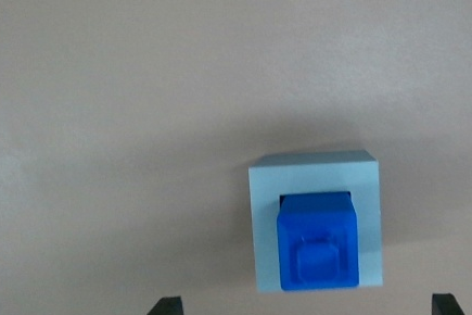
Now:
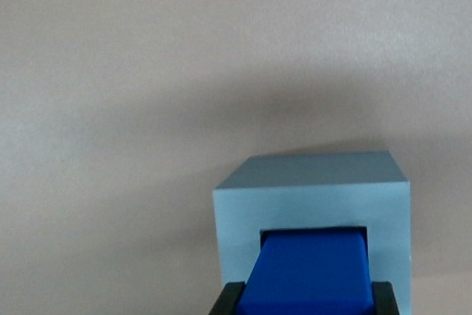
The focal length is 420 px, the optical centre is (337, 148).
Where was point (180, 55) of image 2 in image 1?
[215, 81]
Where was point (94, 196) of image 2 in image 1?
[146, 185]
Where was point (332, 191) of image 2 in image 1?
[327, 167]
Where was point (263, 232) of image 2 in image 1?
[281, 196]
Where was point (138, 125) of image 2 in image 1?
[182, 132]
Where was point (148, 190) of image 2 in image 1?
[187, 181]
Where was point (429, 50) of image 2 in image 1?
[392, 78]
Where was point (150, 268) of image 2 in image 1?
[185, 241]
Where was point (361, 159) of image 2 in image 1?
[346, 153]
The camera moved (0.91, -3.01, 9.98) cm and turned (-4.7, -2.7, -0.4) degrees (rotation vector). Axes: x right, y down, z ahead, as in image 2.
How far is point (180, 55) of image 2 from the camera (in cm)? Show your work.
Same point in image 1: (215, 81)
Lens distortion: small
With the camera's turn undone = (215, 81) rotated by (4.7, 2.7, 0.4) degrees = (235, 45)
Disparity in x = 235 − 180 = 55 px
Pixels from centre = 235 − 337 = -102 px
Depth = (focal length × move right − pixels from centre × move ahead) ÷ disparity = (420 × 0.91 − (-102) × 9.98) ÷ 55 = (382.2 − (-1017.96)) ÷ 55 = 1400.16 ÷ 55 = 25.5 cm
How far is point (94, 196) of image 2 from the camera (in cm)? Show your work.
Same point in image 1: (146, 185)
Lens distortion: small
With the camera's turn undone = (146, 185) rotated by (4.7, 2.7, 0.4) degrees = (170, 149)
Disparity in x = 170 − 94 = 76 px
Pixels from centre = 170 − 337 = -167 px
Depth = (focal length × move right − pixels from centre × move ahead) ÷ disparity = (420 × 0.91 − (-167) × 9.98) ÷ 76 = (382.2 − (-1666.66)) ÷ 76 = 2048.86 ÷ 76 = 27.0 cm
